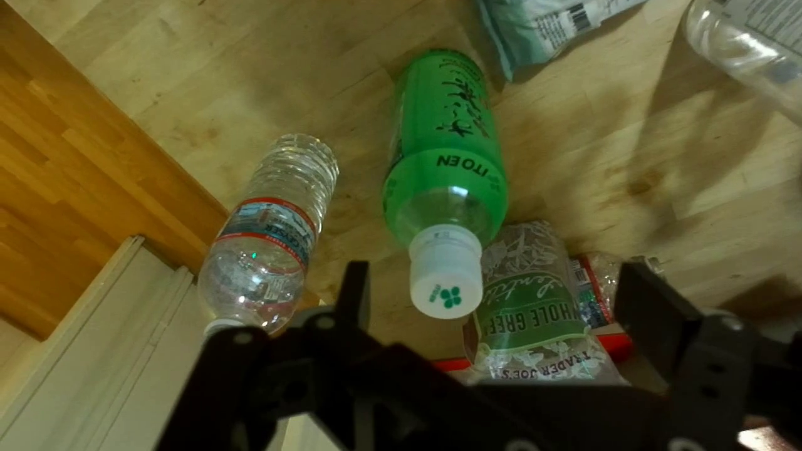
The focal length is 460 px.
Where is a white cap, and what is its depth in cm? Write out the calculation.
Location: (447, 246)
Opposite edges: (444, 224), (447, 318)
Apparent size = √((447 − 444)² + (318 − 224)²) = 94 px
True size ≈ 3.9 cm
Distance from the camera = focal length × true size / apparent size = 460 × 3.9 / 94 = 19.1 cm
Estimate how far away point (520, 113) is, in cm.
36.0
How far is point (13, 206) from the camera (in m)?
1.644
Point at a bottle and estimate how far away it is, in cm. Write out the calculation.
Location: (252, 274)
Opposite edges: (227, 222), (309, 257)
Apparent size = √((309 − 227)² + (257 − 222)²) = 89 px
True size ≈ 5.5 cm
Distance from the camera = focal length × true size / apparent size = 460 × 5.5 / 89 = 28.4 cm
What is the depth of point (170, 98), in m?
0.365
